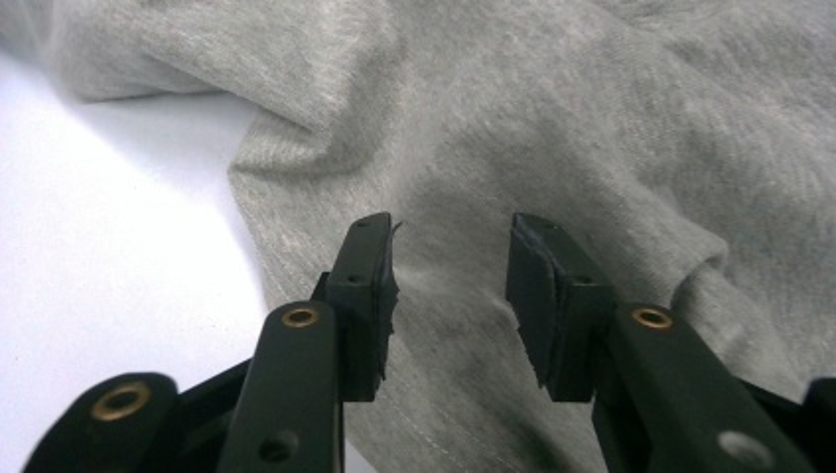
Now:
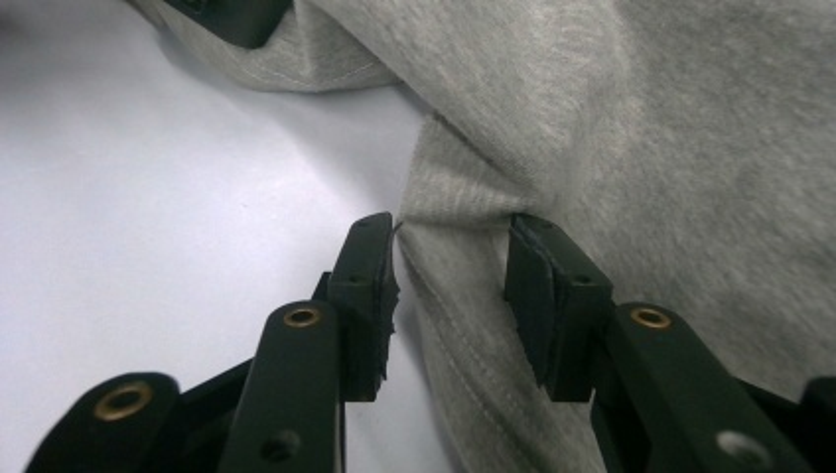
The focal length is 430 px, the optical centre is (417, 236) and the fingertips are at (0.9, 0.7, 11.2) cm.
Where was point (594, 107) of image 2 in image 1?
[370, 74]
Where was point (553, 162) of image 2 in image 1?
[334, 122]
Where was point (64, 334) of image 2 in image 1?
out of view
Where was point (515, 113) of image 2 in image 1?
[299, 90]
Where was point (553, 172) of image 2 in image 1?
[336, 129]
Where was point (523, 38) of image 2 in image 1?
[313, 33]
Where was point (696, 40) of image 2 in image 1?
[447, 14]
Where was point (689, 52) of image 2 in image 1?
[442, 19]
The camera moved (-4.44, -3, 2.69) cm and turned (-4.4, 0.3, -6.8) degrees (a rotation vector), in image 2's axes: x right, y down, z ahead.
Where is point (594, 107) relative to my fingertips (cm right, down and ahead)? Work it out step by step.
Match in image 1: (370, 74)
Lens distortion: small
Without the rotation = (370, 74) rotated by (4.4, -0.3, 6.8) degrees = (388, 30)
Disparity in x = 388 − 594 = -206 px
Pixels from centre = 388 − 417 = -29 px
Depth = (focal length × move right − pixels from centre × move ahead) ÷ disparity = (430 × (-4.44) − (-29) × 2.69) ÷ (-206) = (-1909.2 − (-78.01)) ÷ (-206) = -1831.19 ÷ (-206) = 8.9 cm
Right of the camera = (x − centre x) × depth ÷ focal length = (594 − 417) × 8.9 ÷ 430 = 3.7 cm
Down from the camera = (y − centre y) × depth ÷ focal length = (107 − 236) × 8.9 ÷ 430 = -2.7 cm
Offset = (right, down, depth) − fingertips = (3.7, -2.7, 8.9) − (0.9, 0.7, 11.2) = (2.8, -3.4, -2.3) cm
Between the fingers? no
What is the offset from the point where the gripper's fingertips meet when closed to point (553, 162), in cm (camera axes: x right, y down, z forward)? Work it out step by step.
Match in image 1: (334, 122)
Lens distortion: small
Without the rotation = (334, 122) rotated by (4.4, -0.3, 6.8) degrees = (346, 76)
Disparity in x = 346 − 553 = -207 px
Pixels from centre = 346 − 417 = -71 px
Depth = (focal length × move right − pixels from centre × move ahead) ÷ disparity = (430 × (-4.44) − (-71) × 2.69) ÷ (-207) = (-1909.2 − (-190.99)) ÷ (-207) = -1718.21 ÷ (-207) = 8.3 cm
Right of the camera = (x − centre x) × depth ÷ focal length = (553 − 417) × 8.3 ÷ 430 = 2.6 cm
Down from the camera = (y − centre y) × depth ÷ focal length = (162 − 236) × 8.3 ÷ 430 = -1.4 cm
Offset = (right, down, depth) − fingertips = (2.6, -1.4, 8.3) − (0.9, 0.7, 11.2) = (1.7, -2.1, -2.9) cm
Between the fingers? no
